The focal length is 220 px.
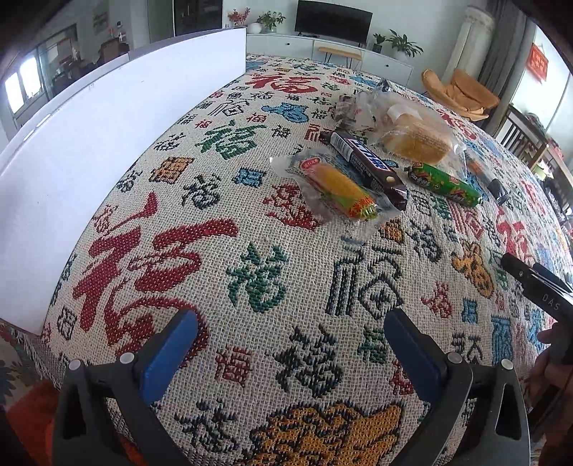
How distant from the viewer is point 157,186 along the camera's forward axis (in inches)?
6.11

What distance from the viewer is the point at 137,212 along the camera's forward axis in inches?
5.52

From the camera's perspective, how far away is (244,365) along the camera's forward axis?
10.0cm

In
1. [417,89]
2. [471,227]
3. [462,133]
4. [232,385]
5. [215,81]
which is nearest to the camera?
[232,385]

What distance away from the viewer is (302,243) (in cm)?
14.0

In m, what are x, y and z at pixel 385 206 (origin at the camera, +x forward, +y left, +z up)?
(0.143, -0.068, 0.029)

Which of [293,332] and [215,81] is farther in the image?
[215,81]

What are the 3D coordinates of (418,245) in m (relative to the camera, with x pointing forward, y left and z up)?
(0.147, -0.097, 0.001)

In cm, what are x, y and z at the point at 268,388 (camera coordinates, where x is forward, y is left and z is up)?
(9.5, 1.1, -7.1)

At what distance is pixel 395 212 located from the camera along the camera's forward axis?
0.143m

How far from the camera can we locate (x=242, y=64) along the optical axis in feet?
0.938

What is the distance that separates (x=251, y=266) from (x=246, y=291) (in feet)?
0.051

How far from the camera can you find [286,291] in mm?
123

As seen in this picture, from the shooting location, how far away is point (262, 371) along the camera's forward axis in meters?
0.099

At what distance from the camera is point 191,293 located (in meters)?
0.116

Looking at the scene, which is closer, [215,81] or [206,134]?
[206,134]

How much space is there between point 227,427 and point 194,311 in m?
0.066

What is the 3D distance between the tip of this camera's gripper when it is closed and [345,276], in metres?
0.038

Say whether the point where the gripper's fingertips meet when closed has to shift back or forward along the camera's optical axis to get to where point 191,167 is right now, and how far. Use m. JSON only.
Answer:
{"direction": "forward", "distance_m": 0.037}

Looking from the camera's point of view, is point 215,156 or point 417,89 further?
point 417,89

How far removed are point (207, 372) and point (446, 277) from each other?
17.0 cm

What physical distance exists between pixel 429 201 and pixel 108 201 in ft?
0.968

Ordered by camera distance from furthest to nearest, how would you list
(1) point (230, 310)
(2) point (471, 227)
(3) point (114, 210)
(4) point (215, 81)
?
(4) point (215, 81)
(2) point (471, 227)
(3) point (114, 210)
(1) point (230, 310)

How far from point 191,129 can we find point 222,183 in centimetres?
10.6

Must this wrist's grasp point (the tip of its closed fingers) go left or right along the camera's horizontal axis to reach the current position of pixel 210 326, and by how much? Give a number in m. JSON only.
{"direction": "left", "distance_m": 0.043}

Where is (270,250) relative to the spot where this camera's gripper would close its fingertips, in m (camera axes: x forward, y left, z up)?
(0.004, 0.012, 0.033)

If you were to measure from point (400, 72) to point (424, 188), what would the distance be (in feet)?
8.953
